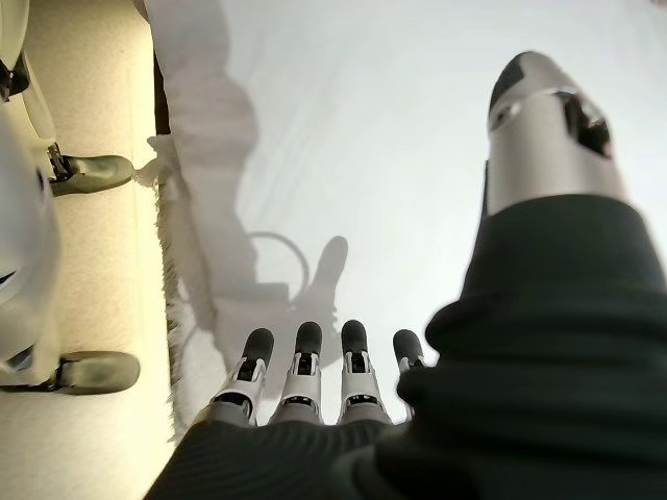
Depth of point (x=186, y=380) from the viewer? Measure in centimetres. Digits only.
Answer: 28.6
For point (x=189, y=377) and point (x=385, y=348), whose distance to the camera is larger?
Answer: point (x=189, y=377)
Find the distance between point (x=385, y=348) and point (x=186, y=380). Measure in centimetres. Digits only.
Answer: 18.3
